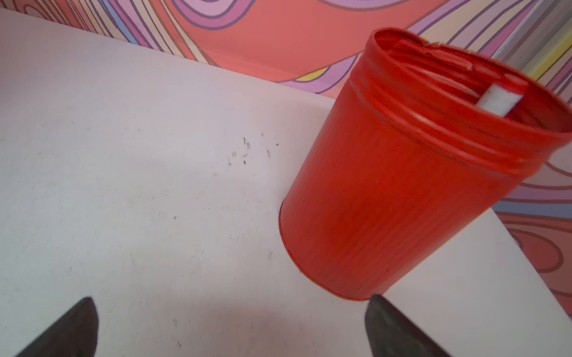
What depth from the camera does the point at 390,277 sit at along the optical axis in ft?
0.704

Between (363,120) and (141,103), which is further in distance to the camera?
(141,103)

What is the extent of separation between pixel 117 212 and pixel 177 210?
0.154ft

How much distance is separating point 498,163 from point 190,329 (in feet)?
0.602

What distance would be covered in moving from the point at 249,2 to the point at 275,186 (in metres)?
0.277

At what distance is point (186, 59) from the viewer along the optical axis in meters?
0.392

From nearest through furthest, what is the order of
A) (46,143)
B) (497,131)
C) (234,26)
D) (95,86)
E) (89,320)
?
(89,320) → (497,131) → (46,143) → (95,86) → (234,26)

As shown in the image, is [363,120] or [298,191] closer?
[363,120]

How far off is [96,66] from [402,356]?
0.396m

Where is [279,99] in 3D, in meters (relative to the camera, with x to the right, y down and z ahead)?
(-0.012, -0.109, 0.400)

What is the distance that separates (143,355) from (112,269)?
0.055 m

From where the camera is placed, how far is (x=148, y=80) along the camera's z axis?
326 millimetres

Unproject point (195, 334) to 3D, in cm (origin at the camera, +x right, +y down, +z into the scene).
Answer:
(-5.8, 9.1, 17.2)

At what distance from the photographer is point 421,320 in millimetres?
243

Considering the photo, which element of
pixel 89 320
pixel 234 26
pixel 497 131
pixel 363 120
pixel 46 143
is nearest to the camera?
pixel 89 320

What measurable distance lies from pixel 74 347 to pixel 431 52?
0.242 m

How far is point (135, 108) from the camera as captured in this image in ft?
0.923

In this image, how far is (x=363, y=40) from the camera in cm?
43.5

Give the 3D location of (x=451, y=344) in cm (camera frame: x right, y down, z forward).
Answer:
(11.7, 11.2, 23.9)

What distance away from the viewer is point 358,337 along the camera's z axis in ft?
0.703

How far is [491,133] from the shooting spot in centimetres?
13.2

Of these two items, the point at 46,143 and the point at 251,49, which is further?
the point at 251,49

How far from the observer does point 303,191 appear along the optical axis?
0.212 meters
